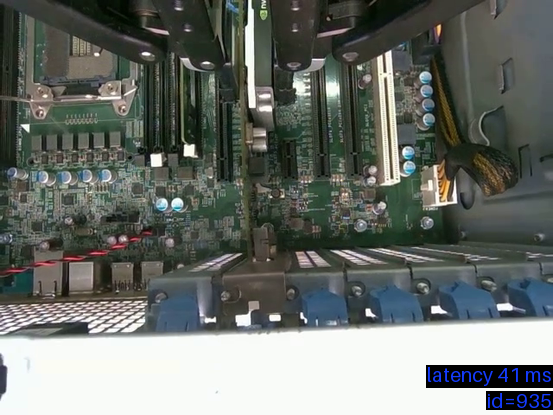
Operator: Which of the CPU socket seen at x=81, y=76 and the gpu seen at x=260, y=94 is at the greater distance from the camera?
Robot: The CPU socket
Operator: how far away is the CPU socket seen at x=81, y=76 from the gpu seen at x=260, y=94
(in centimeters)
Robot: 14.7 cm
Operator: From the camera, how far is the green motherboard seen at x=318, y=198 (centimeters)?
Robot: 21.7 cm
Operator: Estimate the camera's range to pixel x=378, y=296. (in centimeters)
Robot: 9.6 cm
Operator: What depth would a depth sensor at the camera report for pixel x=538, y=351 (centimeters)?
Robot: 6.3 cm
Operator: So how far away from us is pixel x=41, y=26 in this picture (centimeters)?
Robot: 22.8 cm
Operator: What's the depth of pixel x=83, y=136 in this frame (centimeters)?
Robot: 21.6 cm
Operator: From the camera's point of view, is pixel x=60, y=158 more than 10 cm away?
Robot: Yes
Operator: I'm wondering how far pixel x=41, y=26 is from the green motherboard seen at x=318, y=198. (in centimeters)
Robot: 22.0 cm
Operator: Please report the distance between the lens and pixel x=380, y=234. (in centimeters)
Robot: 21.4 cm
